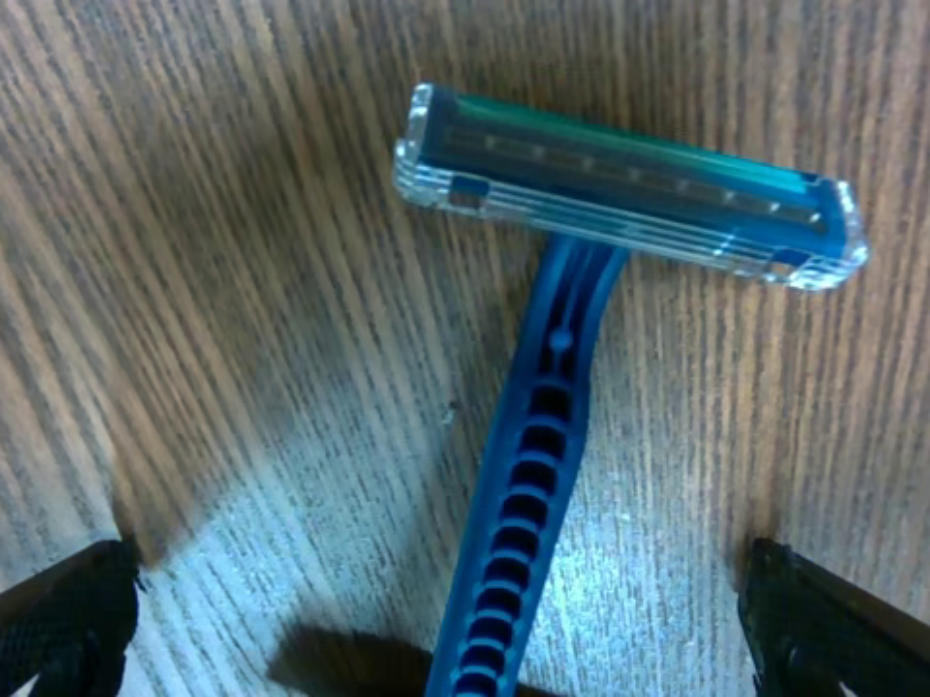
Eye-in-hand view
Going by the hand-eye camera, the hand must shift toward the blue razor up.
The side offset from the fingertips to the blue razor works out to 0.02 m to the right.
